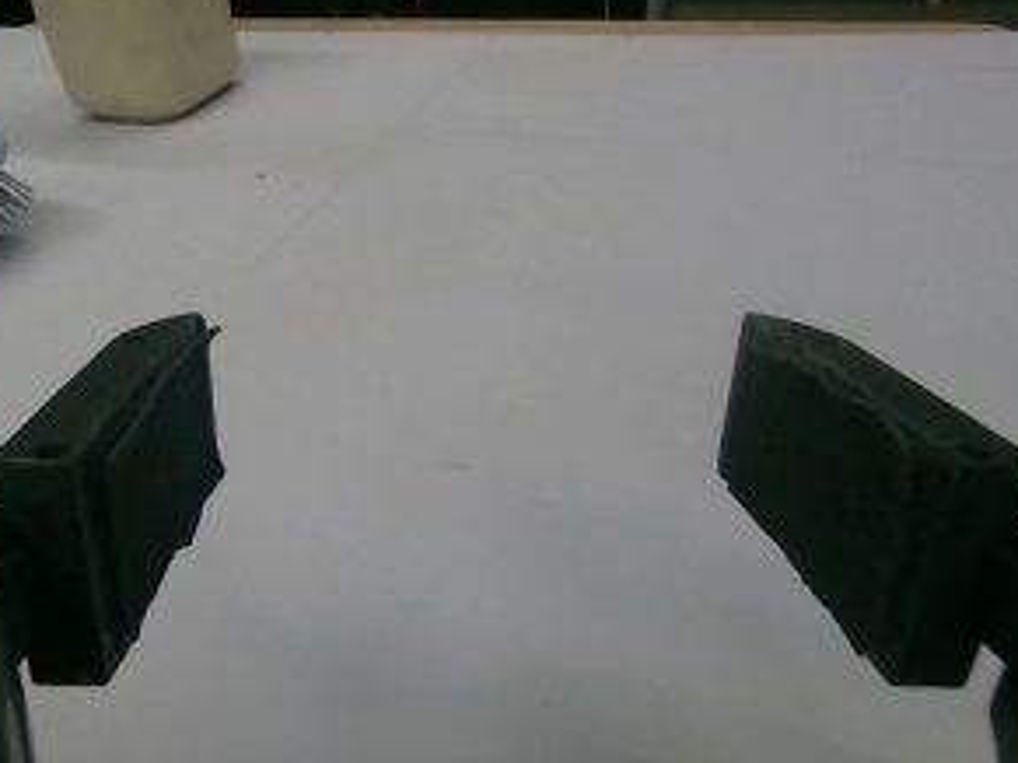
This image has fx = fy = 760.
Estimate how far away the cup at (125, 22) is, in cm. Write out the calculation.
Physical span ≈ 9.9 cm
Edges: (36, 22), (232, 22)
Span in pixels = 232 − 36 = 196 px
Depth = focal length × physical span ÷ span in pixels = 760 × 9.9 ÷ 196 = 38.4 cm
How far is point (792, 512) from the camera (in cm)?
8.7
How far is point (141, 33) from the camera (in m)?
0.375
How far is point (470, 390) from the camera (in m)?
0.210
